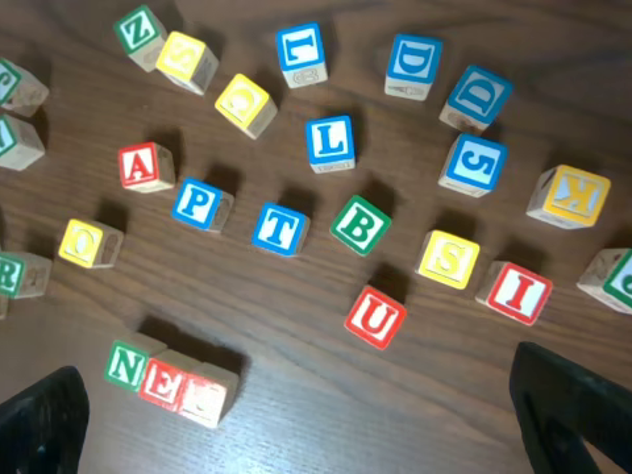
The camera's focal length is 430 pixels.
1. In this photo, does the point at (111, 447) lie less than 70 centimetres from the point the shot was taken from?
Options: Yes | No
Yes
2. Camera-to-point at (96, 183) range?
Options: 18.4 centimetres | 61.4 centimetres | 33.6 centimetres | 112.3 centimetres
33.6 centimetres
3. Distance of the point at (121, 398) from the lens?
Options: 17.4 centimetres | 9.4 centimetres | 32.5 centimetres | 60.5 centimetres
32.5 centimetres
4. From the point at (111, 447), how far is the point at (275, 432)?
Options: 13.4 centimetres | 22.4 centimetres
13.4 centimetres
